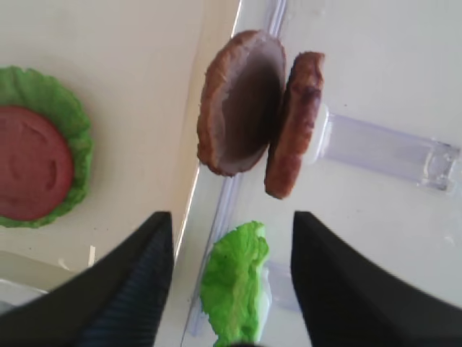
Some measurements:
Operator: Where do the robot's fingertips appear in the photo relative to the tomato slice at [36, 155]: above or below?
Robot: In the photo, the robot's fingertips are below the tomato slice at [36, 155].
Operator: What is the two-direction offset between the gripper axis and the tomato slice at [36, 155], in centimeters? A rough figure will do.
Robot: The gripper should go 14 cm to the left and 2 cm down.
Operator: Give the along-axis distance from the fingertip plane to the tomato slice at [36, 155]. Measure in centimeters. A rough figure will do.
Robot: 14 cm.
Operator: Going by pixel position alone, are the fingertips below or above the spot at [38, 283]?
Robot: The fingertips appear above the spot at [38, 283] in the image.
